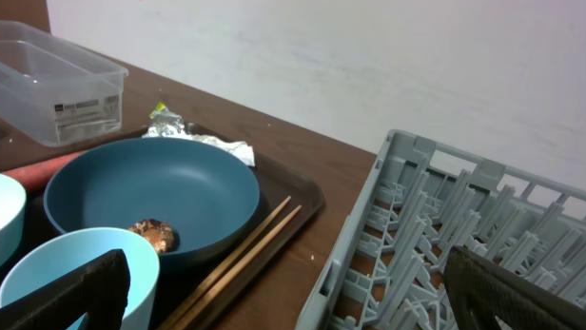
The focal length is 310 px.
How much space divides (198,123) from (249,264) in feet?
1.141

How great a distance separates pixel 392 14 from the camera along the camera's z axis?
1.708ft

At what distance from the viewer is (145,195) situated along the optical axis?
36.7 centimetres

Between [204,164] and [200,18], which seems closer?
[204,164]

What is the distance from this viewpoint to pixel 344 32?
22.11 inches

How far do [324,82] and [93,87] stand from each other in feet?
1.290

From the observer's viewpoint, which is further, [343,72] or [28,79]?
[343,72]

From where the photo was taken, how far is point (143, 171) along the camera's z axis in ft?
1.264

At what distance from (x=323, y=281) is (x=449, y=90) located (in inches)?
18.37

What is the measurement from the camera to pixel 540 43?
1.507 feet

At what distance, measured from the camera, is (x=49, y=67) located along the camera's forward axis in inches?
21.65

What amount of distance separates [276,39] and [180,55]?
0.851 ft

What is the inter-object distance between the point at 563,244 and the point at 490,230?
0.081 m

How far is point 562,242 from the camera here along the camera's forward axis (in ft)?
1.133

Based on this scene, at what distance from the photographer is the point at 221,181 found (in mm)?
395

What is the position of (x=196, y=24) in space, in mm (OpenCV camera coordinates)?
(-214, -313, 676)

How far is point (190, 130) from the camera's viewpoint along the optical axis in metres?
0.524

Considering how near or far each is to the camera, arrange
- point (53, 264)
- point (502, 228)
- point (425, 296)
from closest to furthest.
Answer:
point (53, 264), point (425, 296), point (502, 228)

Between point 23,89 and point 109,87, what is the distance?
9.7 centimetres

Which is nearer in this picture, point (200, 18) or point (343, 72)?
point (343, 72)

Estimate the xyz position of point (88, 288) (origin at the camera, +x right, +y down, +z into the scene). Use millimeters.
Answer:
(-48, 29, 72)

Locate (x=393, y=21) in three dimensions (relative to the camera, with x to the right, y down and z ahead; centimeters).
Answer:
(17.1, -24.5, 52.4)

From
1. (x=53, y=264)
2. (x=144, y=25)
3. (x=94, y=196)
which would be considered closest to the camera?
(x=53, y=264)
